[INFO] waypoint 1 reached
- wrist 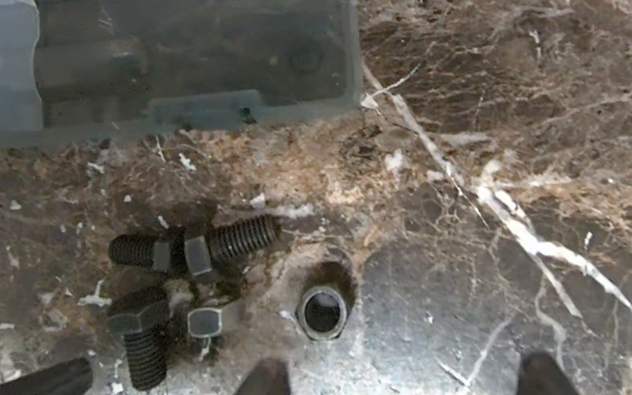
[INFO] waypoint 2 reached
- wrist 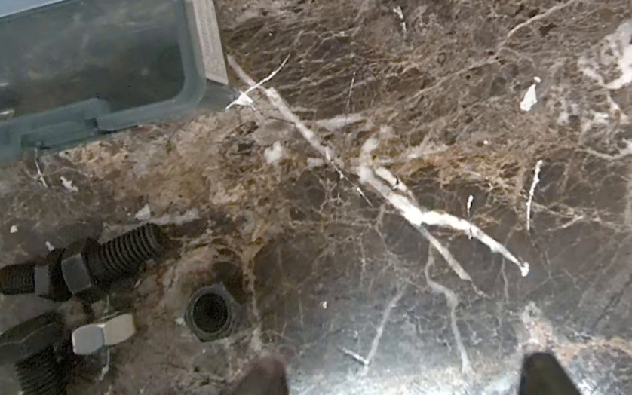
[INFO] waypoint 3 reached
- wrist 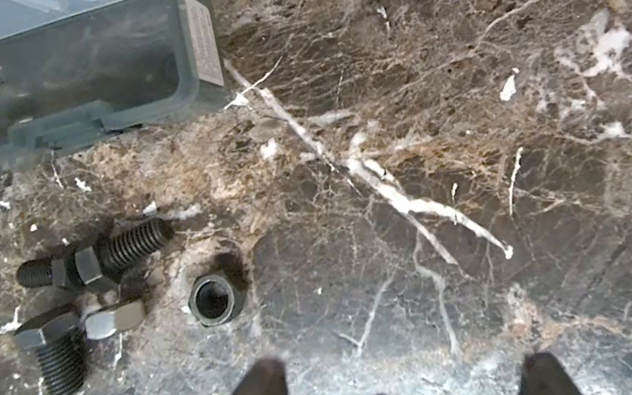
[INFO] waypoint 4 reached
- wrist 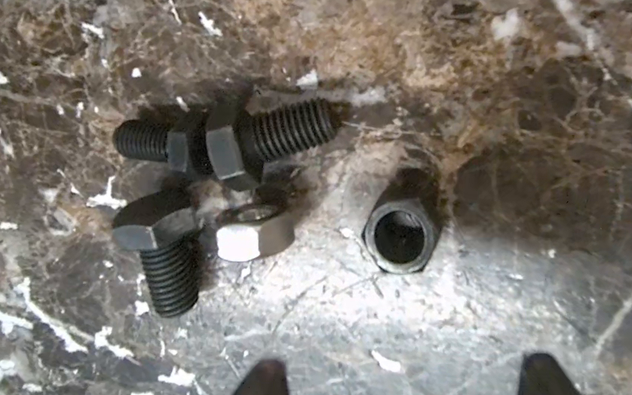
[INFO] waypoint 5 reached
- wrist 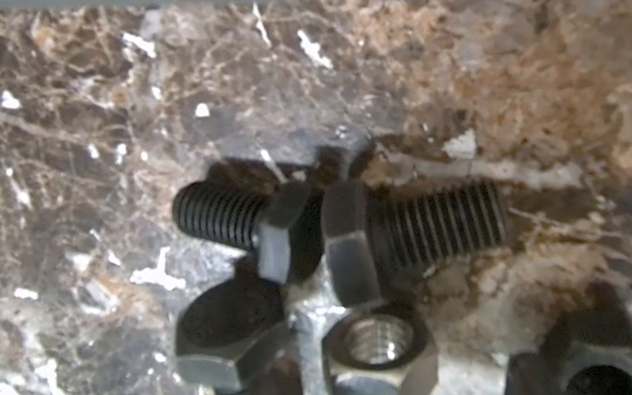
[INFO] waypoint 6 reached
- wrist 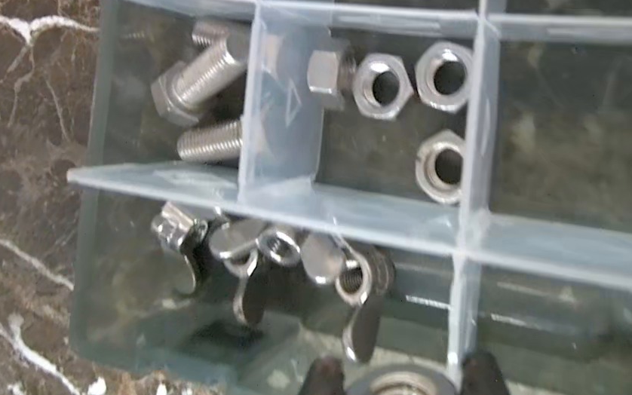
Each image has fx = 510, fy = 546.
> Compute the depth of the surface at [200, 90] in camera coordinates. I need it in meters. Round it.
0.22 metres
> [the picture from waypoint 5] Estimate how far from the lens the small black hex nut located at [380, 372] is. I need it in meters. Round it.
0.10 metres
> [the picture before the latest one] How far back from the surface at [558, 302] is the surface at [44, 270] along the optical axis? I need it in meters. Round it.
0.05 metres
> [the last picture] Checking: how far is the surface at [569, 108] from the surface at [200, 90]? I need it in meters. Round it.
0.15 metres
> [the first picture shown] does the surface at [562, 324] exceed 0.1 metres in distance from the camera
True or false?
True
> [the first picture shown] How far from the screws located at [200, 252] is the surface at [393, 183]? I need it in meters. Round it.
0.08 metres
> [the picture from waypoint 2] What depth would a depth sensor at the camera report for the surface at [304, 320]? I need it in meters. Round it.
0.23 metres
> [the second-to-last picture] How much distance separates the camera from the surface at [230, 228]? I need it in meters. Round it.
0.11 metres
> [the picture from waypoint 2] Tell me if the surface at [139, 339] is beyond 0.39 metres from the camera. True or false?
False
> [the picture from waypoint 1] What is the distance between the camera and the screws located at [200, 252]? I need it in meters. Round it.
0.22 metres
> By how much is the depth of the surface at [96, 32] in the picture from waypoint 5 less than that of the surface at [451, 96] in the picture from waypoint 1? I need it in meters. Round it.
0.09 metres
